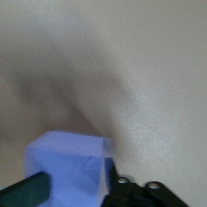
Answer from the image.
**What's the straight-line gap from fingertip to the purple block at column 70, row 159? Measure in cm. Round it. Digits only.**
5

